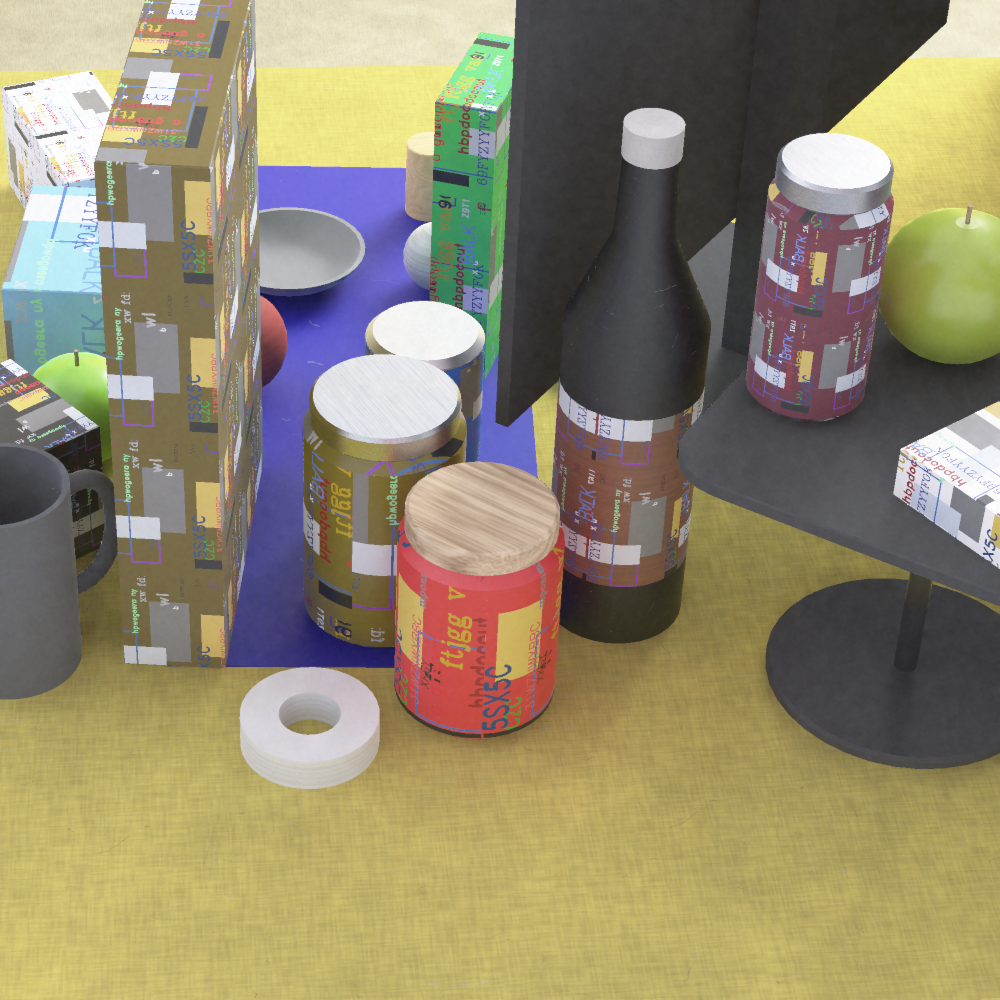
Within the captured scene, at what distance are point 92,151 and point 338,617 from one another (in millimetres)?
428

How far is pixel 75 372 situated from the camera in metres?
1.500

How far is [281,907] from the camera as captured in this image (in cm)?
126.2

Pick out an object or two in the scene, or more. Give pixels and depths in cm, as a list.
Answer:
- bottle (630, 403): 132.7 cm
- jar (369, 483): 133.8 cm

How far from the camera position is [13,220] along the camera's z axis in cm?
174.1

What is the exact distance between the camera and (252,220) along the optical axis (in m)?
1.404

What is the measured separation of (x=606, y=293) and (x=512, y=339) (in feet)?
0.263

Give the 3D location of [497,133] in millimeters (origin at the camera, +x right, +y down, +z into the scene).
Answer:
(-1, -212, 1512)

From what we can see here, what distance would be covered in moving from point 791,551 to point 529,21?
383 millimetres

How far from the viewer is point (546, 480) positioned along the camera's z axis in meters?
1.539

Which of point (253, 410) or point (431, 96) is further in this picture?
point (431, 96)

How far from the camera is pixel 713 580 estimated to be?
1472mm

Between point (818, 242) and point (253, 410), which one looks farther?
point (253, 410)

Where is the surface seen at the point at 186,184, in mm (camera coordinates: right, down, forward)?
(-145, -146, 1212)

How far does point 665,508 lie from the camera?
54.15 inches

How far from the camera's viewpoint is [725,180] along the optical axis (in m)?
1.550

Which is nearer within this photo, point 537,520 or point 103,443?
point 537,520

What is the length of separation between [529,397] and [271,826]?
277 mm
